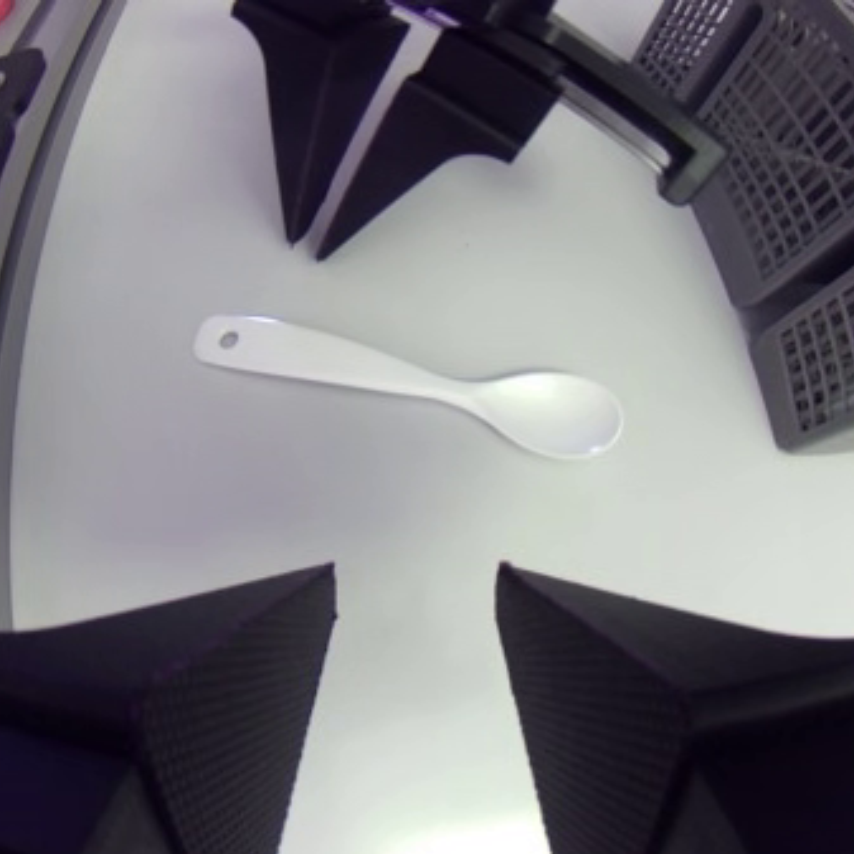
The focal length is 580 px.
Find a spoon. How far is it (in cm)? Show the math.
Position in the image: (421, 394)
Opposite edges: (193, 347), (621, 427)
Span in the image = √((621 − 193)² + (427 − 347)²) = 435 px
Actual span ≈ 13.9 cm
Depth = focal length × actual span ÷ span in the image = 580 × 13.9 ÷ 435 = 18.5 cm
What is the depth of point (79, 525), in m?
0.14
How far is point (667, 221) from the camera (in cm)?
21.7
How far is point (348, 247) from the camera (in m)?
0.19
